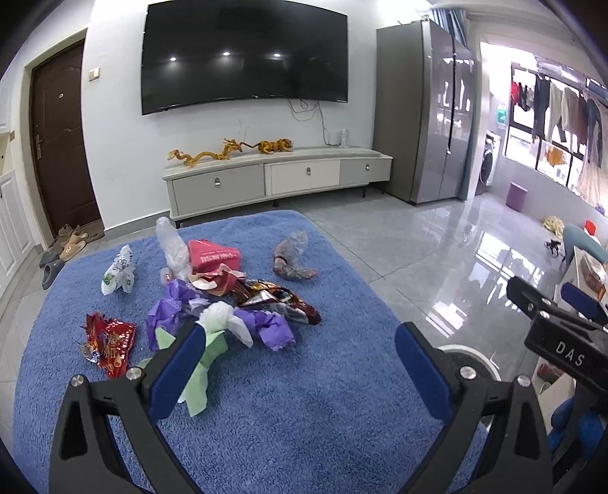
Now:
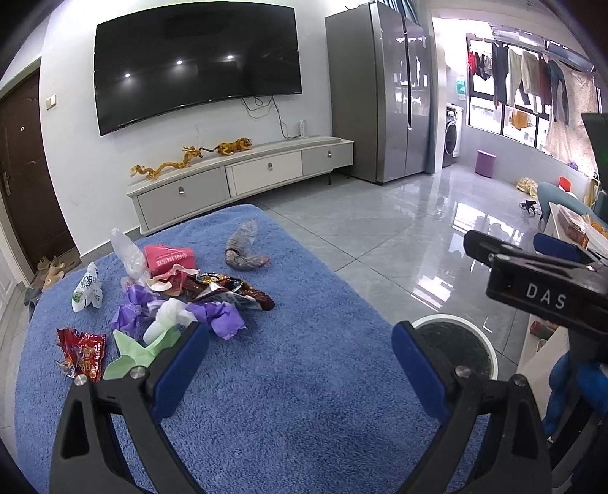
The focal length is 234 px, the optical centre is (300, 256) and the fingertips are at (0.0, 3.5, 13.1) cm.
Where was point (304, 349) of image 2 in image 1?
[347, 367]
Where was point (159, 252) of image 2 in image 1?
[205, 248]
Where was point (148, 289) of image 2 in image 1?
[191, 285]
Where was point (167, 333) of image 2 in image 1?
[216, 337]
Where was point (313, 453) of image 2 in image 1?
[346, 466]
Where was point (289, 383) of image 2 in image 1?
[330, 398]
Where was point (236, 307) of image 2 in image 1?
[285, 319]
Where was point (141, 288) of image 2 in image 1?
[183, 284]
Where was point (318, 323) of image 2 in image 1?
[361, 343]
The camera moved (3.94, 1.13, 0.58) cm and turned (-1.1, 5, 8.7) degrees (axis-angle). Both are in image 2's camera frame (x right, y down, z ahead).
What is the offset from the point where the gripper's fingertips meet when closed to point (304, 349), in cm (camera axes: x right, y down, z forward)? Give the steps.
Same point in image 1: (347, 367)
Lens distortion: too large to triangulate
Estimated depth: about 20.9 cm
Right of the camera: about 0.4 cm
Down from the camera: about 8.8 cm
Offset = (right, down, depth) - fingertips = (0.4, 8.8, 20.9) - (0.0, 3.5, 13.1) = (0.4, 5.3, 7.8) cm
Between the fingers? no
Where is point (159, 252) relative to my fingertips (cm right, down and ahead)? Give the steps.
Same point in image 1: (205, 248)
Lens distortion: too large to triangulate
Estimated depth: about 28.5 cm
Right of the camera: about -19.8 cm
Down from the camera: about -0.5 cm
Offset = (right, down, depth) - fingertips = (-19.8, -0.5, 28.5) - (0.0, 3.5, 13.1) = (-19.8, -4.0, 15.4) cm
Between the fingers? no
